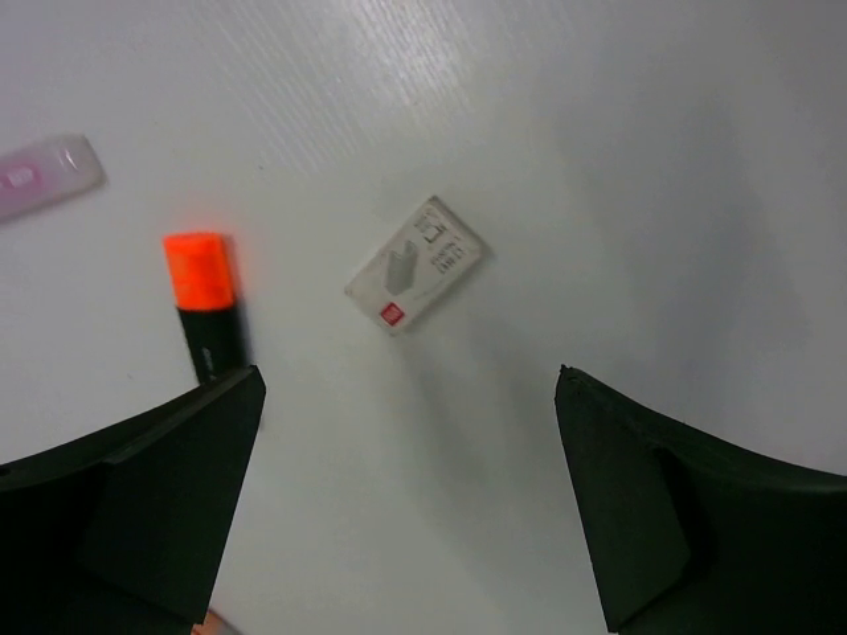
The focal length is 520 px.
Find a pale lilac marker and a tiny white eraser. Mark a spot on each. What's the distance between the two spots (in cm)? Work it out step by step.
Pale lilac marker: pixel (46, 179), depth ~ 23.0 cm
Tiny white eraser: pixel (414, 265), depth ~ 21.2 cm
Difference in the image plane ~ 17.0 cm
Depth difference = 23.0 - 21.2 = 1.8 cm
Total distance = sqrt(difference in the image plane**2 + depth difference**2) = sqrt(17.0**2 + 1.8**2) = 17.1 cm
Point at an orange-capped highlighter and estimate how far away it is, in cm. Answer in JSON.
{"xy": [205, 304], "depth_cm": 23.3}
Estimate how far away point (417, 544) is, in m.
0.286
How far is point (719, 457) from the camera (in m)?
0.082
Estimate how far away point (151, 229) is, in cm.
24.0
